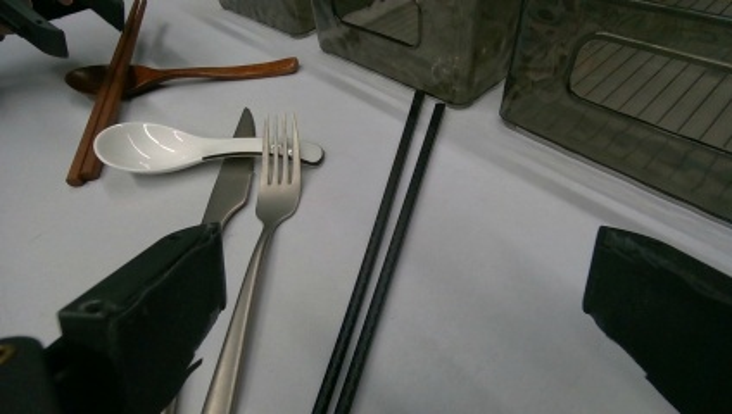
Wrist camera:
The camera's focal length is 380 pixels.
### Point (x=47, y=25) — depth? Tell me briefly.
Point (x=47, y=25) sits 23.8 cm from the camera.

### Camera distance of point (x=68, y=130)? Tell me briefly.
The z-distance from the camera to point (x=68, y=130) is 27.8 cm.

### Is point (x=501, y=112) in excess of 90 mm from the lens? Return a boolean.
true

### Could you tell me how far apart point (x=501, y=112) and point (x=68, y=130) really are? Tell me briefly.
Taking depth into account, point (x=501, y=112) and point (x=68, y=130) are 30.7 cm apart.

